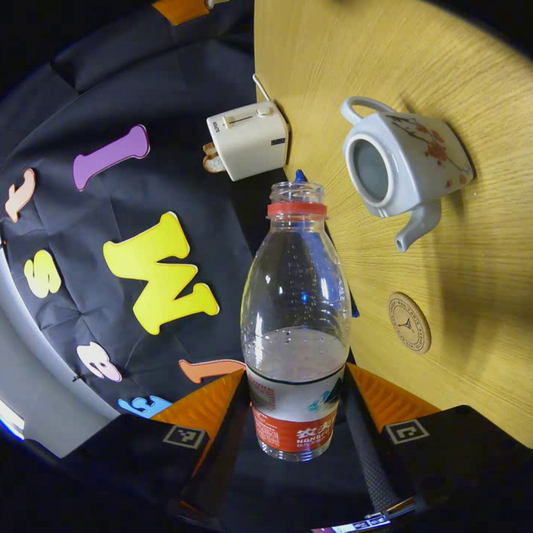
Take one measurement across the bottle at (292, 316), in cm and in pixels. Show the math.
Actual span ≈ 5.3 cm
Endpoints: (240, 316), (350, 316)
Apparent span = 350 − 240 = 110 px
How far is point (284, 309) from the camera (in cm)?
10.1
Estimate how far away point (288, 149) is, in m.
0.475
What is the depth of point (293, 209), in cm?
10.3
